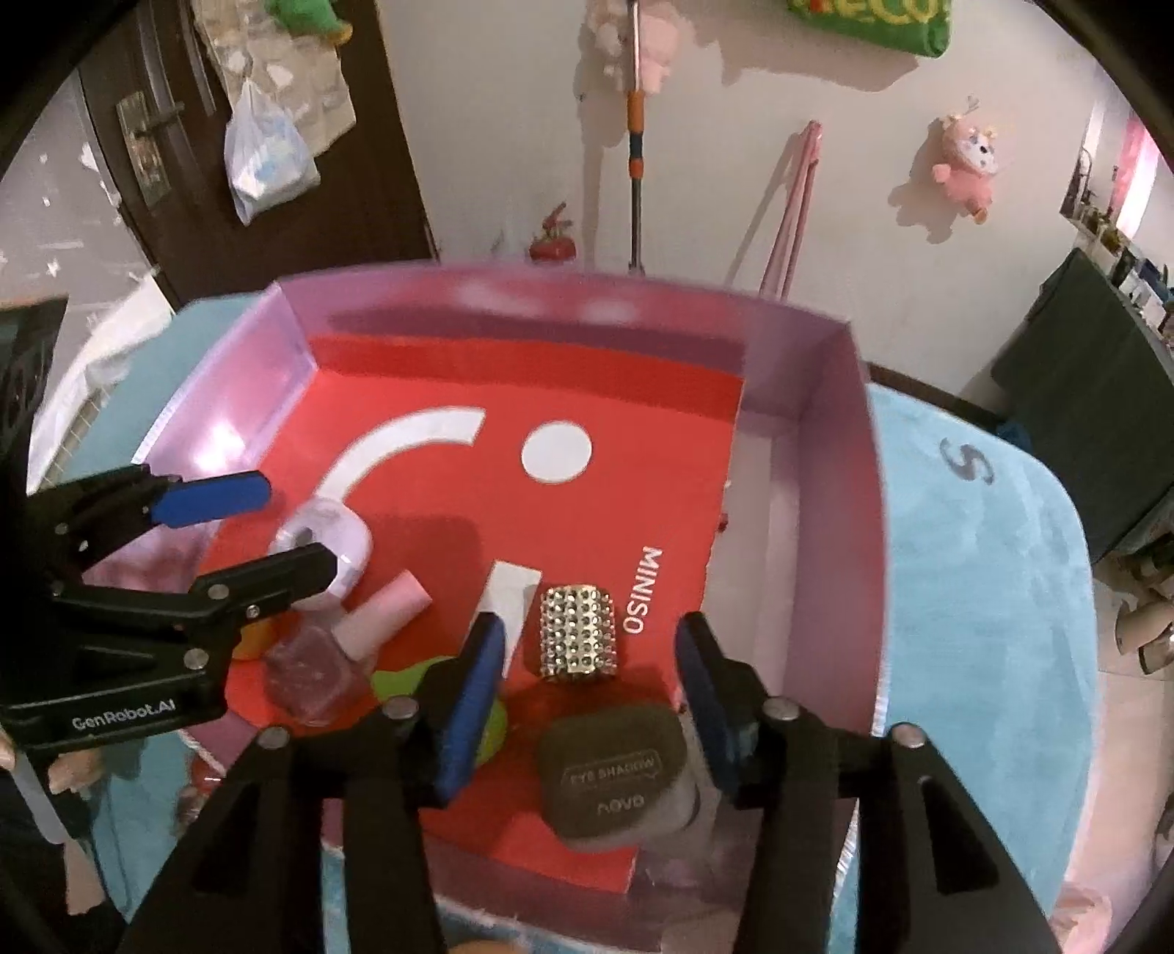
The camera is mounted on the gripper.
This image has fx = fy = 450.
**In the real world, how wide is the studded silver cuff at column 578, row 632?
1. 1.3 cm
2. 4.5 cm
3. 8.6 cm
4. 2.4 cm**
4. 2.4 cm

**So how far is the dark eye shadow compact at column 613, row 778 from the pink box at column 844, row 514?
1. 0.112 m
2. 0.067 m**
1. 0.112 m

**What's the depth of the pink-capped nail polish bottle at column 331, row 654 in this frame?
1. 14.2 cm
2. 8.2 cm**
1. 14.2 cm

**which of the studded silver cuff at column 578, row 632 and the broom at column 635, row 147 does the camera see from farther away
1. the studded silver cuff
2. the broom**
2. the broom

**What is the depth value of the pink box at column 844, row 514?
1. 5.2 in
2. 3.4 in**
1. 5.2 in

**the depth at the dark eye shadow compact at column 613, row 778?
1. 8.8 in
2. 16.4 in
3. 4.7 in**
3. 4.7 in

